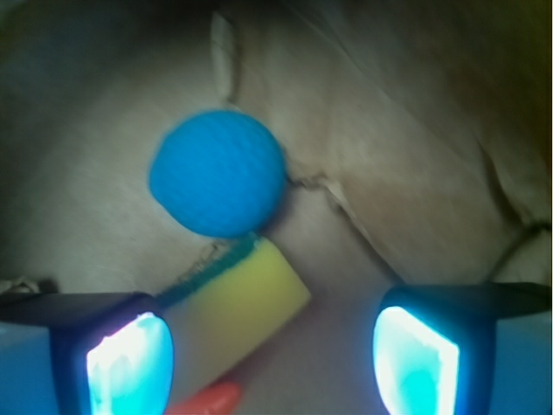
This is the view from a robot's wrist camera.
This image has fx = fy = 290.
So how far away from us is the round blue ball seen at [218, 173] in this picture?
81 mm.
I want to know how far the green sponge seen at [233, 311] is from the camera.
85 mm.
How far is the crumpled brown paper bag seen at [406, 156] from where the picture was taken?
116 mm.
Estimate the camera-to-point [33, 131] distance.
101 mm.
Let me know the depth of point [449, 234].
108 mm.
